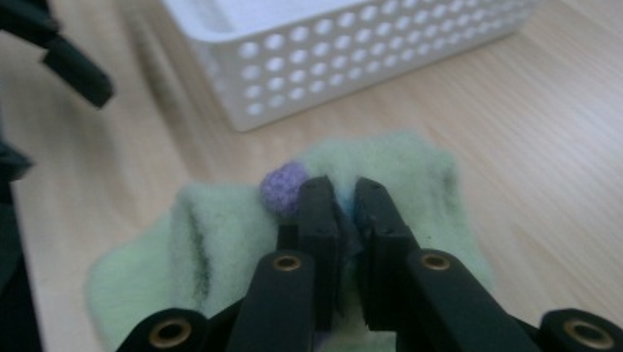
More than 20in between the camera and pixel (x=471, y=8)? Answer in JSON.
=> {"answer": false}
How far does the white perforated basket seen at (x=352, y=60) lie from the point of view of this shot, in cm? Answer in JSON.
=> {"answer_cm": 23.2}
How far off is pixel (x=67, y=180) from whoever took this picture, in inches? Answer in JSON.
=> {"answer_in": 8.6}
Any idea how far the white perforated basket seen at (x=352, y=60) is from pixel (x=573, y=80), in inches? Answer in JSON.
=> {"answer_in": 7.5}
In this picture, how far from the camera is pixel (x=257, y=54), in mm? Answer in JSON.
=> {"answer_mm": 185}
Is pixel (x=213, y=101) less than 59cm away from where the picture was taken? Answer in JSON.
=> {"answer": true}
